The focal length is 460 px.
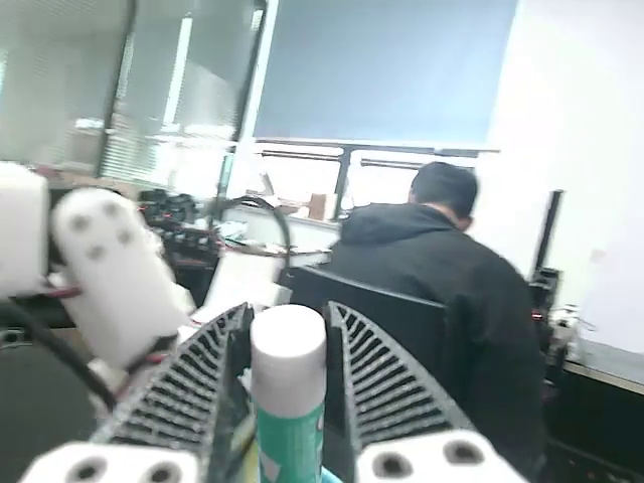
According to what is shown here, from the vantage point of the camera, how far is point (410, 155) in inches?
95.88

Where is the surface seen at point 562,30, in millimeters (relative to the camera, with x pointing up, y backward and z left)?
(919, -2032, -1095)

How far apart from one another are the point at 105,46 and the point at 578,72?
253.7cm

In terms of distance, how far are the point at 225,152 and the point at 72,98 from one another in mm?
982

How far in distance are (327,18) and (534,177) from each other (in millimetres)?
1645

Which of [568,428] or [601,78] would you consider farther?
[601,78]

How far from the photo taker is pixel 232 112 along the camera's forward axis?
3243mm

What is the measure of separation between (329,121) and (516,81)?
3.465 ft

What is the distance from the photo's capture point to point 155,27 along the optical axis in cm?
290.2

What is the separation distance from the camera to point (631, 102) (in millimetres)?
1842

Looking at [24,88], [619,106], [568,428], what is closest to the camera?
[568,428]

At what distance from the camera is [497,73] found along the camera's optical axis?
219.0 centimetres

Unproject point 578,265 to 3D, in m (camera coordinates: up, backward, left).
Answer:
(-0.112, -1.858, -1.060)

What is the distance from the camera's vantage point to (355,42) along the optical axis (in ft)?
8.88

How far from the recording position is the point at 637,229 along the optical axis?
5.773 ft

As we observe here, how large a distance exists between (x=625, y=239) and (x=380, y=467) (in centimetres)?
207.4

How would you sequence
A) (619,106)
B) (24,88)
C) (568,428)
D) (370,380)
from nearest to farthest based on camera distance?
(370,380) → (568,428) → (619,106) → (24,88)

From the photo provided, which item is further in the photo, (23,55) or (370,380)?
(23,55)

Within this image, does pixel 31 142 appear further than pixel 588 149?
Yes

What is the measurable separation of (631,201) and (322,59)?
1859 mm

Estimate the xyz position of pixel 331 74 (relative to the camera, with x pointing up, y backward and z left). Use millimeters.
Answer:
(991, -2788, -92)

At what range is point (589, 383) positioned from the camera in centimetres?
115.6

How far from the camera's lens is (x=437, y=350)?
641 millimetres
